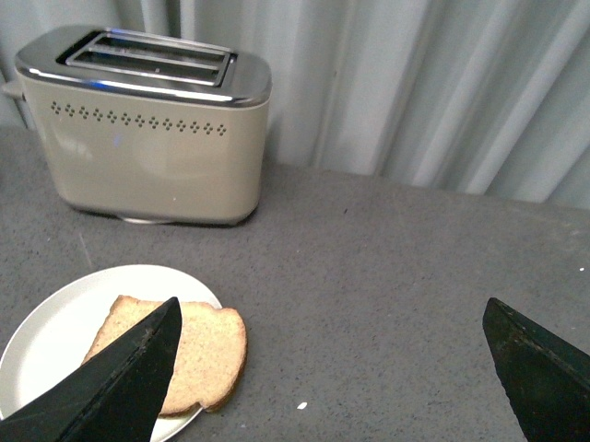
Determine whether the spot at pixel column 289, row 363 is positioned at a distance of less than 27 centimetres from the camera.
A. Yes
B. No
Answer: B
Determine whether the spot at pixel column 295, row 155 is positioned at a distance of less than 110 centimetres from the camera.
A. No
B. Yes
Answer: B
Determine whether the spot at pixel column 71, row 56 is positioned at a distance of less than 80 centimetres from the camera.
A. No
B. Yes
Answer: B
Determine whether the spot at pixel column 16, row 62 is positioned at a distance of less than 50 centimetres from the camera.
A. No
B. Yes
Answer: B
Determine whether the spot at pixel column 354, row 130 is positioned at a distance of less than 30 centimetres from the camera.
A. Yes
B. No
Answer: B
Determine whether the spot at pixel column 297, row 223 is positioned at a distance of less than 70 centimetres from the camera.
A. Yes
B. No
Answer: A
